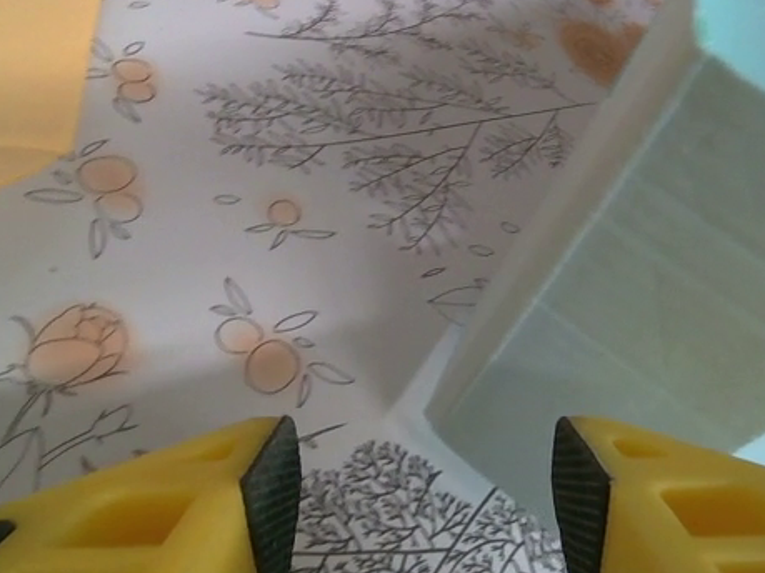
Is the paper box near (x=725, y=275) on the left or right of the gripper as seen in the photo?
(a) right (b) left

(a)

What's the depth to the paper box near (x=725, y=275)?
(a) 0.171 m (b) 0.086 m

(b)

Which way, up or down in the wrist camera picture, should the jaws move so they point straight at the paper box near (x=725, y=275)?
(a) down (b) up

(b)

